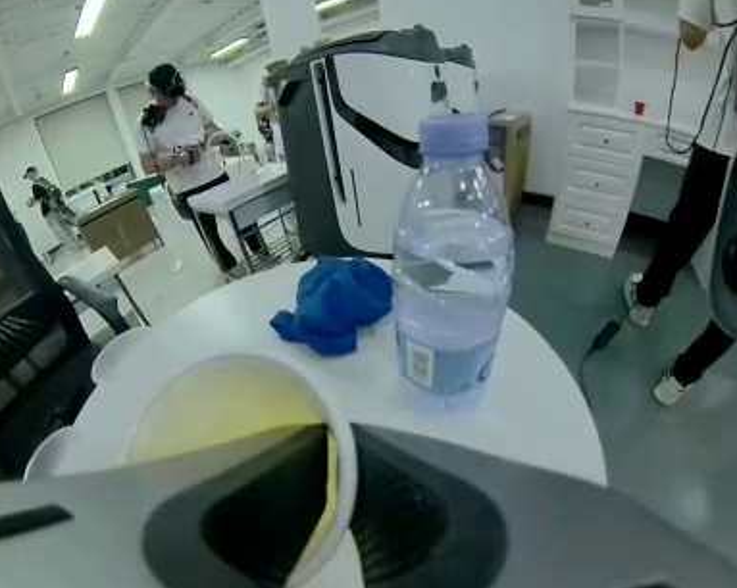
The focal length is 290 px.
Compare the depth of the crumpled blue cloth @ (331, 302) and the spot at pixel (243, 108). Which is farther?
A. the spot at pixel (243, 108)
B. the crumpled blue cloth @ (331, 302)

A. the spot at pixel (243, 108)

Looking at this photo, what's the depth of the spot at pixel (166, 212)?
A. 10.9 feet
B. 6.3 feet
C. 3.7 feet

A. 10.9 feet

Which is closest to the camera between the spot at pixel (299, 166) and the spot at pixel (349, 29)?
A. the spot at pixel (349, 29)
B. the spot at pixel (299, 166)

B. the spot at pixel (299, 166)

